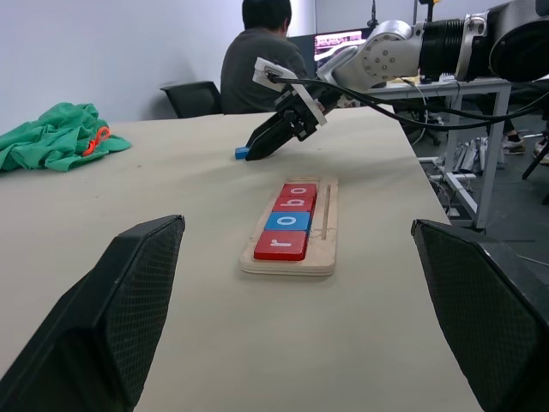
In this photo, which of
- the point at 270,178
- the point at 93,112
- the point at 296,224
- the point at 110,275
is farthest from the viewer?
the point at 93,112

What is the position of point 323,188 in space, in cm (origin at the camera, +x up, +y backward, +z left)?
(1.8, -31.4, -4.4)

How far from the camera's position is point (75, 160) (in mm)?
485

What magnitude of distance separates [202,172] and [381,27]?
257 mm

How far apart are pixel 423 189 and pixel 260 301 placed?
20.2cm

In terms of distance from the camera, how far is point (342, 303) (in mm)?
184

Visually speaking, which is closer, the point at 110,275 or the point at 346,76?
the point at 110,275

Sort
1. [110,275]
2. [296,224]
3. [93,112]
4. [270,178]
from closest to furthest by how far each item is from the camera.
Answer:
[110,275]
[296,224]
[270,178]
[93,112]

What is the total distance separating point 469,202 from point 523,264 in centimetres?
169.0

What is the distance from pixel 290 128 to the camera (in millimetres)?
407

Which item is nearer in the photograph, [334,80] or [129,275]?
[129,275]

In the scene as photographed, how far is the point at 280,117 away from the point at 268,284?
0.259 m

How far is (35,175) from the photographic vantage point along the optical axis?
0.483 metres

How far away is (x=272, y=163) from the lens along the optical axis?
0.413 meters

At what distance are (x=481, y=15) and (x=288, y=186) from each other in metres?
0.246

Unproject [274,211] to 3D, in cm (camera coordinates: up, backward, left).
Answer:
(-0.3, -26.8, 0.2)

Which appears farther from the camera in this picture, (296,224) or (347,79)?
(347,79)

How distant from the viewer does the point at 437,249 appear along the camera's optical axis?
0.290ft

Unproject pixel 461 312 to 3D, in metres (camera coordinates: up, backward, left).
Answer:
(-0.024, -0.076, -0.042)

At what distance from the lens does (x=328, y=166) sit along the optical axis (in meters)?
0.383

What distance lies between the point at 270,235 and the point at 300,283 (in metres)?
0.044

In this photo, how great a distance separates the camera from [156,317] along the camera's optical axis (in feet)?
0.251

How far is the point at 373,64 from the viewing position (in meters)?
0.365
